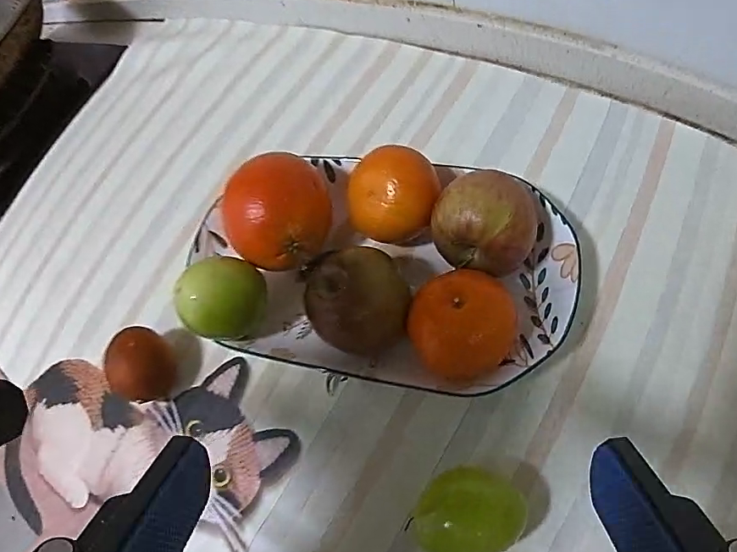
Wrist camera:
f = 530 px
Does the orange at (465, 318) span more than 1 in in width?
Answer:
yes
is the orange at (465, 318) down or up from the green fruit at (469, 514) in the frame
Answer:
up
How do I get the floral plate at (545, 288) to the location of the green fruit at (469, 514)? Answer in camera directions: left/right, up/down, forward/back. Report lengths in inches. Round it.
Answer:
2 in left, 5 in down and 3 in back
